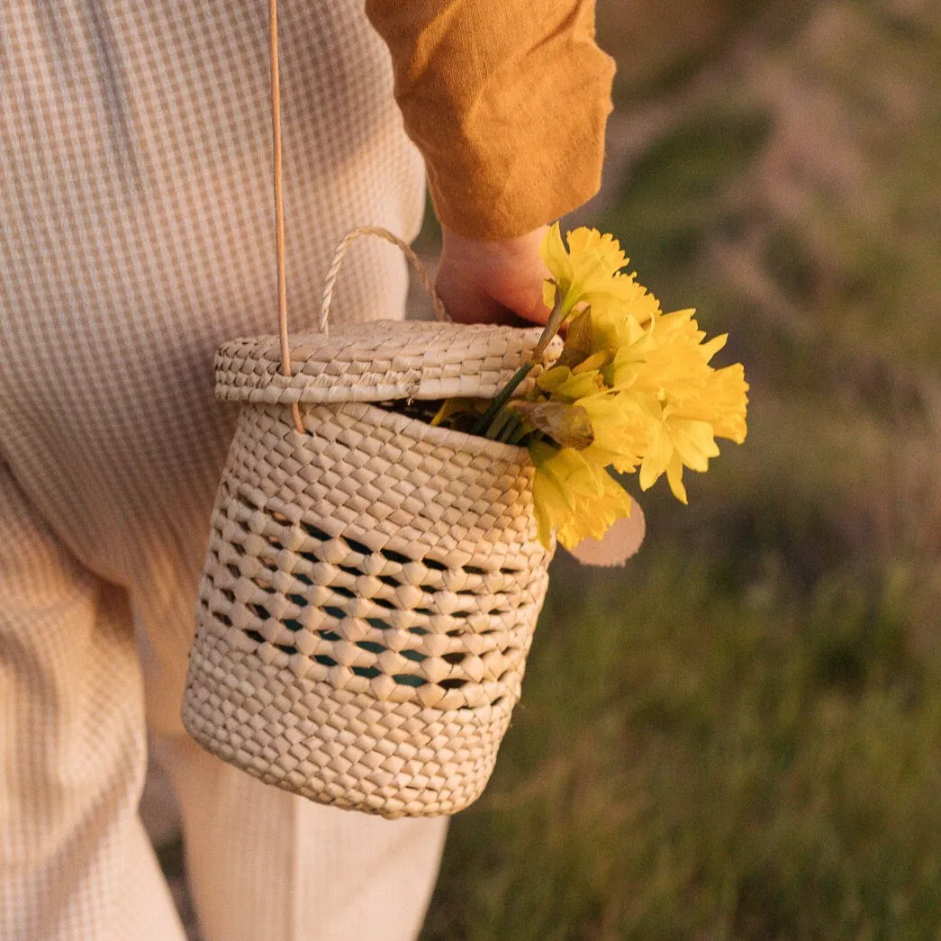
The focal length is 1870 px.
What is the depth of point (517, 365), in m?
0.919
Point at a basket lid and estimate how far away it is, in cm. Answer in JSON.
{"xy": [376, 362], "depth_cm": 89.5}
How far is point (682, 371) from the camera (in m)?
0.884
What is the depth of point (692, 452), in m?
0.895
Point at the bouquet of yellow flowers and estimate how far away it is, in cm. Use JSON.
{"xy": [607, 393], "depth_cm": 87.8}
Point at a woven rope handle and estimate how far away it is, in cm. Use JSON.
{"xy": [393, 241], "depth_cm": 100.8}
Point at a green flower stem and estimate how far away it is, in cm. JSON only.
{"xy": [525, 367], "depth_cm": 90.8}
